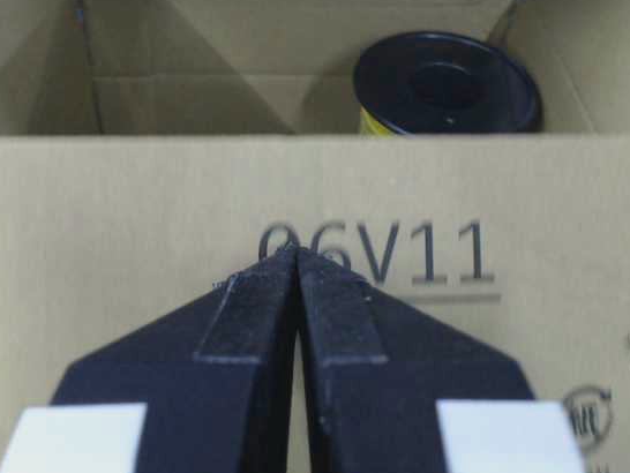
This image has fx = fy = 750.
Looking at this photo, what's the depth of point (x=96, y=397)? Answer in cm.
8.7

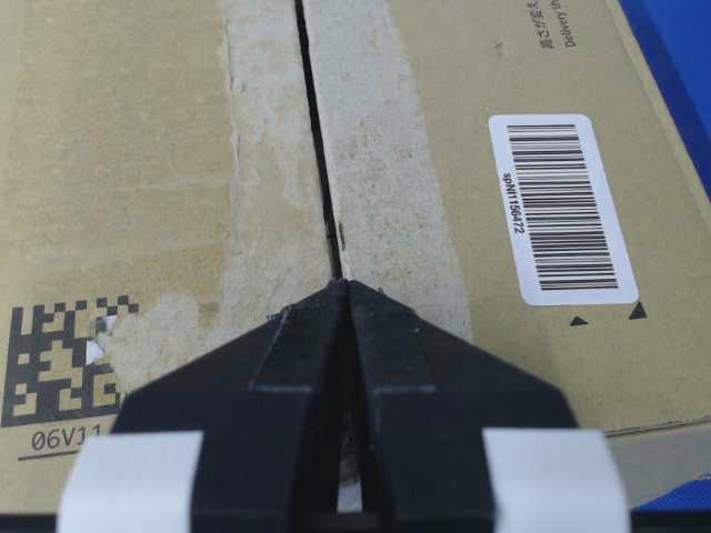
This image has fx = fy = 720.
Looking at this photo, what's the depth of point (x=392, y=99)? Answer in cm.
19.4

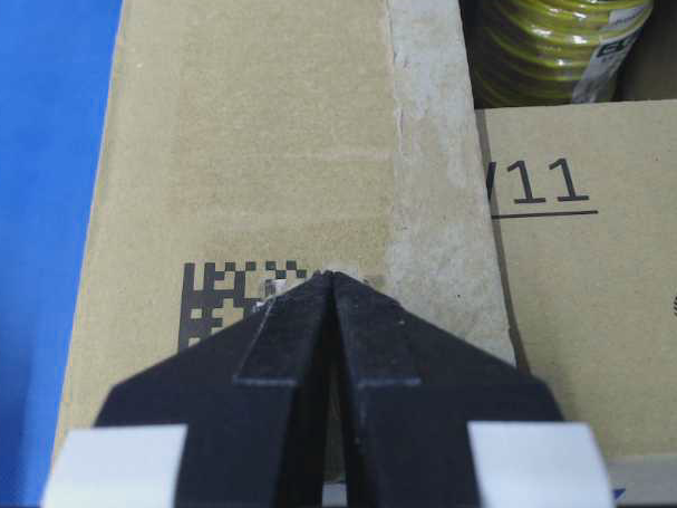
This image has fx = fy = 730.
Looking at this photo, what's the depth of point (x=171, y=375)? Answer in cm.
10.1

